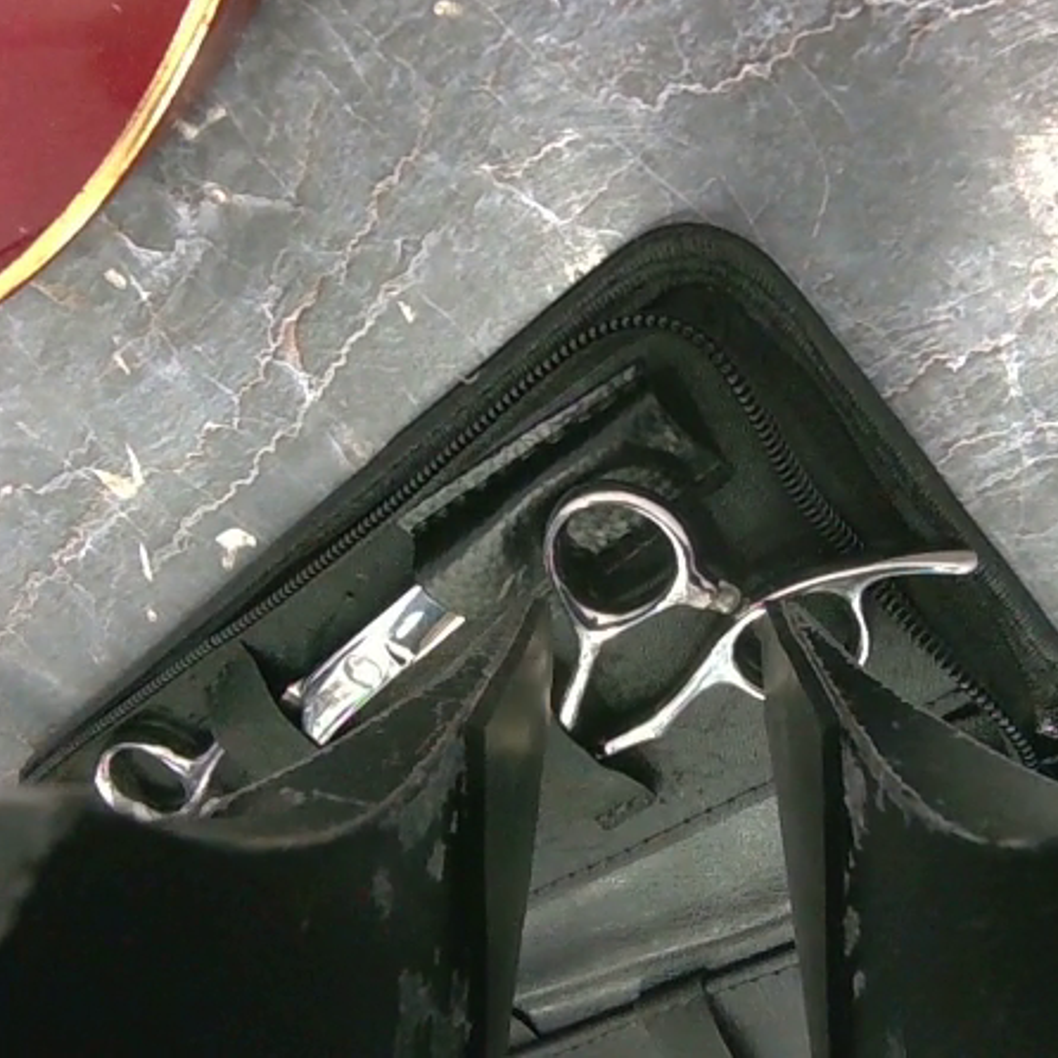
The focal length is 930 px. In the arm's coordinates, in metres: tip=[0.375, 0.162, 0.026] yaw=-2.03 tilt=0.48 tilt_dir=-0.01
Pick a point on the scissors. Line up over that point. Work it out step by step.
Scissors: at (691, 589)
Spot straight below the gripper: (660, 612)
Offset right in the picture: about 0.004 m
Offset up in the picture: about 0.004 m
Picture right, in the arm's axes = (cos(yaw), sin(yaw)) = (cos(-2.03), sin(-2.03)) = (-0.443, -0.896)
Picture up, in the arm's axes = (-sin(yaw), cos(yaw)) = (0.896, -0.443)
Move = offset right * picture right + offset up * picture up = 0.004 * (-0.443, -0.896) + 0.004 * (0.896, -0.443) = (0.002, -0.005) m
New position = tip + move = (0.375, 0.162) + (0.002, -0.005) = (0.377, 0.157) m
Length of the move = sqrt(0.002^2 + (-0.005)^2) = 0.005 m
Lined up before moving (within 0.02 m)? 0.005 < 0.02, so yes
